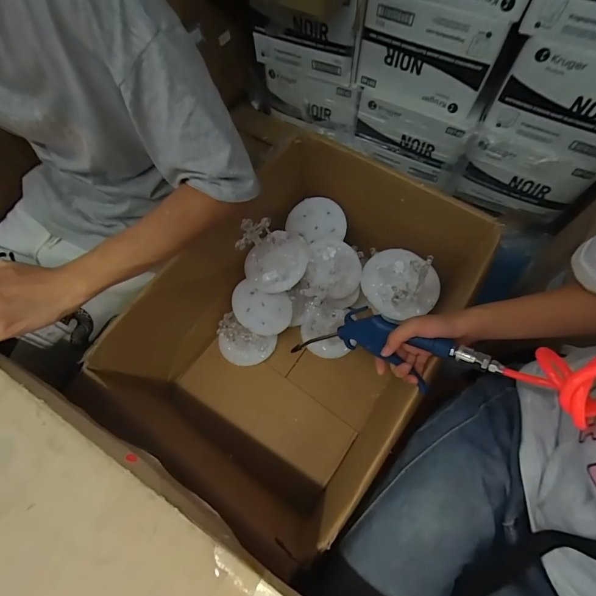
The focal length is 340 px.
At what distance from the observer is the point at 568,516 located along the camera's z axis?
35.3cm

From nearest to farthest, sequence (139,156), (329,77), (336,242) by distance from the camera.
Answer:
(139,156), (336,242), (329,77)

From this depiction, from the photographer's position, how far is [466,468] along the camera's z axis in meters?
0.40

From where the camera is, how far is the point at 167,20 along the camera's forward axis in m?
0.31

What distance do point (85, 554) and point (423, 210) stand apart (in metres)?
0.66

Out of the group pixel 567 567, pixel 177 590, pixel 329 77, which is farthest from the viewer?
pixel 329 77

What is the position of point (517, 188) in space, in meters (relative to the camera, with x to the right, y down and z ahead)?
(0.713, -0.355, 1.106)

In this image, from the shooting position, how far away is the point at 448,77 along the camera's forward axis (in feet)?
3.23

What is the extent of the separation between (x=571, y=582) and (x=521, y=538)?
0.221 feet

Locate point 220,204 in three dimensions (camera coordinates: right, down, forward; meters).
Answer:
(-0.098, -0.119, 0.432)

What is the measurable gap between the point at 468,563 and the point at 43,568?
0.43 metres

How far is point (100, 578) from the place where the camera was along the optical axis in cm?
26.9

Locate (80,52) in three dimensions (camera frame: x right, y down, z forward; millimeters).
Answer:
(-209, -236, 327)

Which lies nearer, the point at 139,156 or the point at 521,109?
the point at 139,156

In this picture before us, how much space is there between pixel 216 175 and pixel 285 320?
377 mm

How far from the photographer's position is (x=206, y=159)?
39.5cm

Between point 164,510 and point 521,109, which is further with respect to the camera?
point 521,109

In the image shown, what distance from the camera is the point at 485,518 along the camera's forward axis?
1.289 ft

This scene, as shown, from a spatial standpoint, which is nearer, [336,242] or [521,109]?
[336,242]

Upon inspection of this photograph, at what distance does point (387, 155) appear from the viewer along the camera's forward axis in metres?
1.27

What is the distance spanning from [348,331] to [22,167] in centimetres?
67.1

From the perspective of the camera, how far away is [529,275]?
1.07 metres

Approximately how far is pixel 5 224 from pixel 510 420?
0.91 meters
